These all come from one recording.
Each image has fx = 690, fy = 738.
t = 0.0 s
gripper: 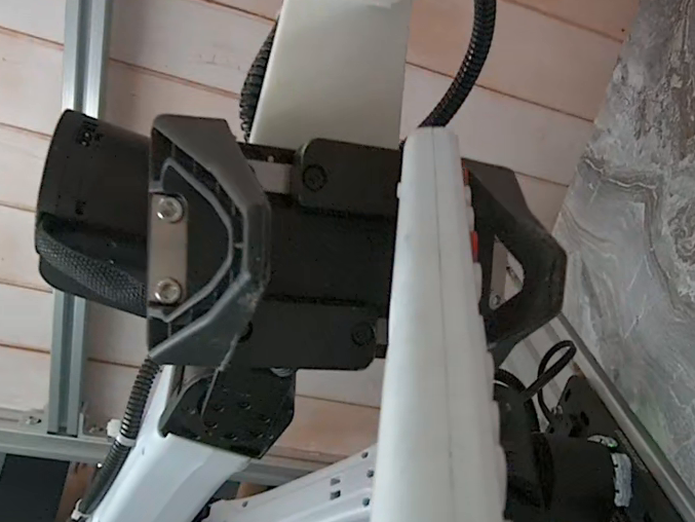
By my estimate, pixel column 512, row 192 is 21 centimeters from the camera.
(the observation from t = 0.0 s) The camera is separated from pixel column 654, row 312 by 47 centimeters.
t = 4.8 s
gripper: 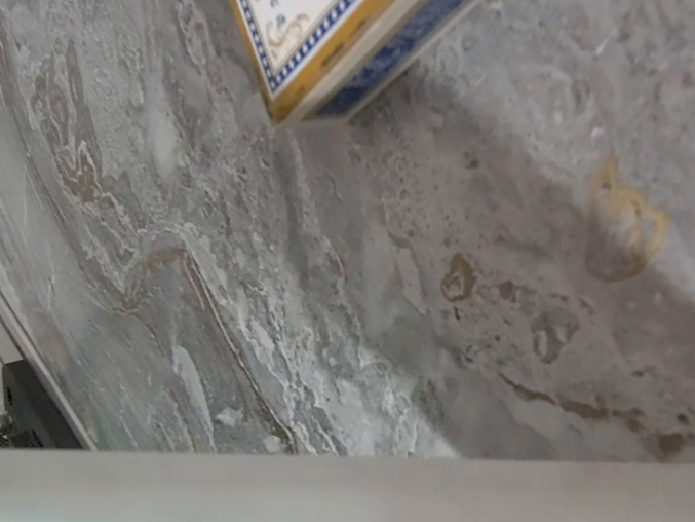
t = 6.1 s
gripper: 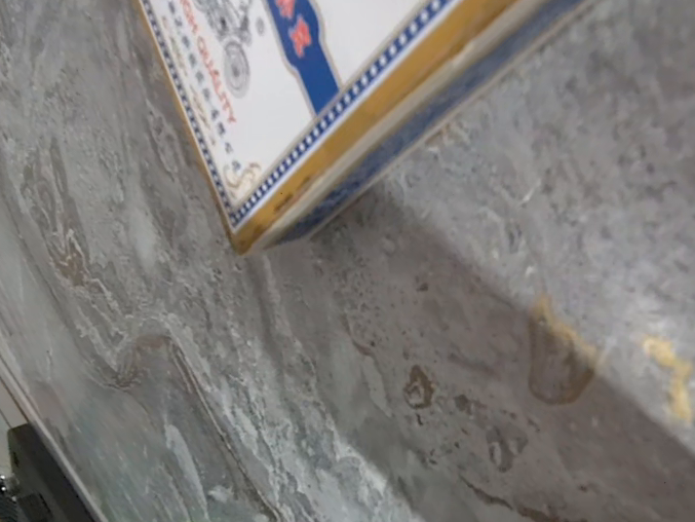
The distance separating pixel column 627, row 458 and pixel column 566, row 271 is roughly 3 centimeters.
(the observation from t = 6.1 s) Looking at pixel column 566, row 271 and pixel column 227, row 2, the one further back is pixel column 227, row 2.
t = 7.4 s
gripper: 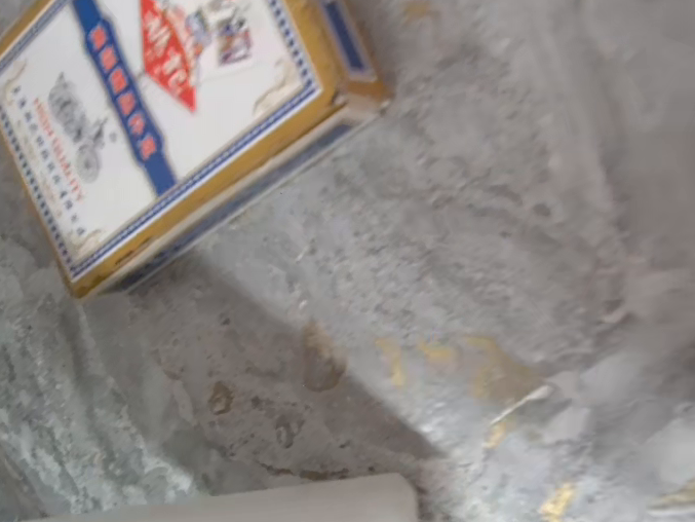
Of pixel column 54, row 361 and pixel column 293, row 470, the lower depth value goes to pixel column 293, row 470.
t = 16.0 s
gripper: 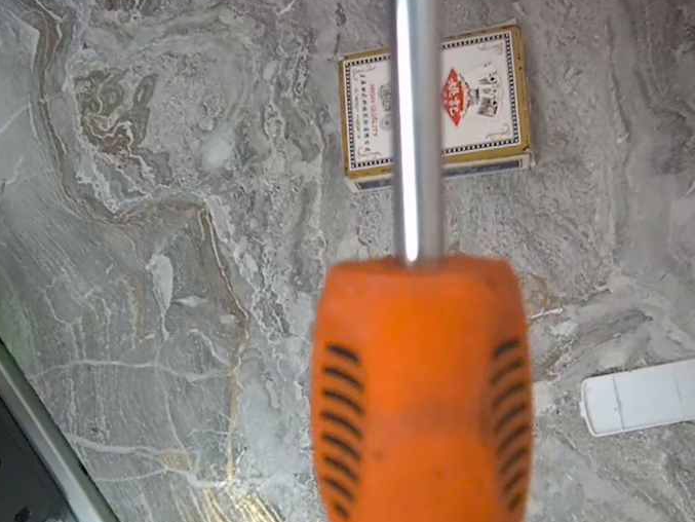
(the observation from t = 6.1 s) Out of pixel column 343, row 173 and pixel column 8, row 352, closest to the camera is pixel column 343, row 173.
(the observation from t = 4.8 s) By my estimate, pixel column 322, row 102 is 13 centimeters from the camera.
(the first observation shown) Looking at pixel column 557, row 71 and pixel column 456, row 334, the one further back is pixel column 557, row 71.
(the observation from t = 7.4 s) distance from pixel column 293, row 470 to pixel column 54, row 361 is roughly 8 centimeters
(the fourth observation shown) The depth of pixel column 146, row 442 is 20 centimeters.
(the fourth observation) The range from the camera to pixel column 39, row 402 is 22 centimeters.
